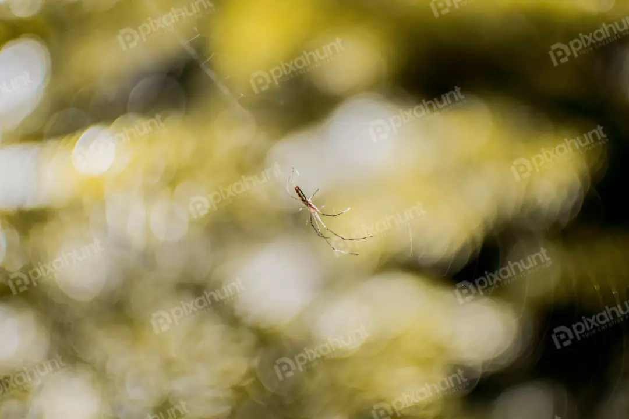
the spider range from camera ... 16 centimeters
the spot at pixel (x=423, y=313) vs the spot at pixel (x=579, y=312) closest ... the spot at pixel (x=423, y=313)
the spot at pixel (x=300, y=299) depth estimate ... 16 centimeters
the spot at pixel (x=596, y=270) camera depth ... 17 centimeters
line length the spider at (x=317, y=214) to the spot at pixel (x=579, y=312) ... 9 centimeters
